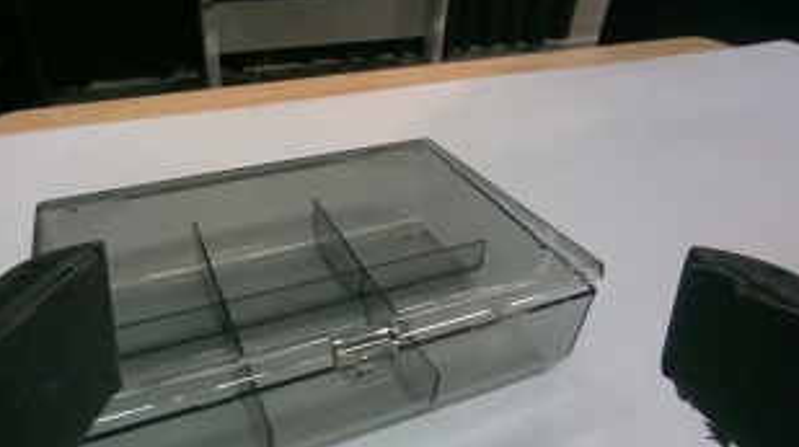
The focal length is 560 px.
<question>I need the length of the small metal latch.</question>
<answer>0.022 metres</answer>
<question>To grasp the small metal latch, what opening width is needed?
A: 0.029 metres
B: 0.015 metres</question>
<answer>B</answer>
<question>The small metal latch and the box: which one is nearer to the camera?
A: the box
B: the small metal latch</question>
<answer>B</answer>
